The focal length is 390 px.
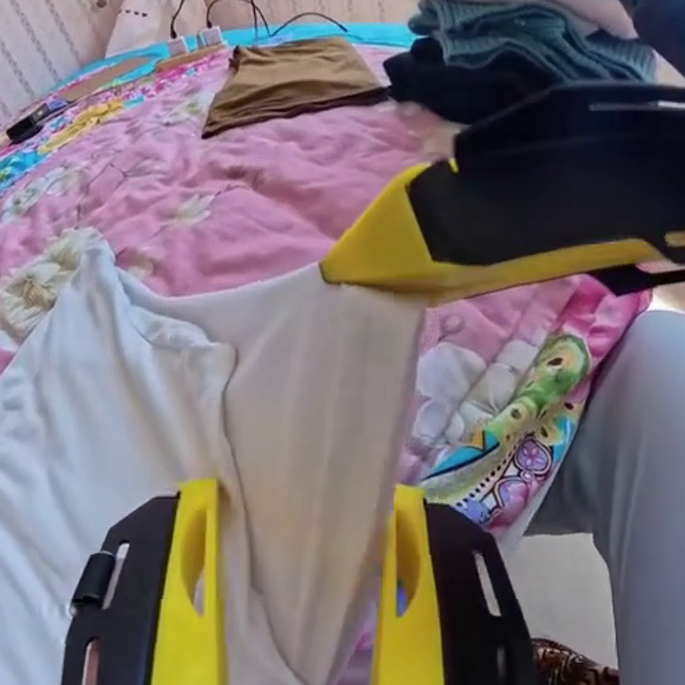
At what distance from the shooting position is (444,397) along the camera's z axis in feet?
0.86

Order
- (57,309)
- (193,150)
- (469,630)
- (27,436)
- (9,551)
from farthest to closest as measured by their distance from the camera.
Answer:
(193,150), (57,309), (27,436), (9,551), (469,630)

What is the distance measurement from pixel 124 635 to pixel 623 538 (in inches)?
13.98

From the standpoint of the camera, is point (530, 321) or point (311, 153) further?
point (311, 153)

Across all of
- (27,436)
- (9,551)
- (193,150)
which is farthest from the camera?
(193,150)

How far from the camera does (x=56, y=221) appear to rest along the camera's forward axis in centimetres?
49.6

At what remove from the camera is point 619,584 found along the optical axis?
0.773 feet

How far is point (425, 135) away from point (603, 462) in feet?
1.42

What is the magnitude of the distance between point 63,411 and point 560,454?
0.42 m

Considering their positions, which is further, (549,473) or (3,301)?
(3,301)

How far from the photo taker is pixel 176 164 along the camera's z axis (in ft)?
1.70

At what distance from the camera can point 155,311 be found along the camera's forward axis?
0.31 meters

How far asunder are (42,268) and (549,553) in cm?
111.8

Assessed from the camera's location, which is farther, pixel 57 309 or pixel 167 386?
pixel 57 309

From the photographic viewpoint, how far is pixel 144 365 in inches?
11.09

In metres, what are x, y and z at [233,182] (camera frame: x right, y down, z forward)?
(-0.120, -0.193, 0.445)

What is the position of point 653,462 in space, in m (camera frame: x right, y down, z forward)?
(0.251, 0.071, 0.248)

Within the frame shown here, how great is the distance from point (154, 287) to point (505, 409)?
31.6cm

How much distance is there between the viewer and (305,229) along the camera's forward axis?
0.37 meters

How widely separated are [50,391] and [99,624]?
322 millimetres

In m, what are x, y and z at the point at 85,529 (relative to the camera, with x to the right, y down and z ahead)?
(-0.184, 0.119, 0.216)

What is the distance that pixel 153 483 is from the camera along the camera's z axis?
233 millimetres

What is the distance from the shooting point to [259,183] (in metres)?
0.43
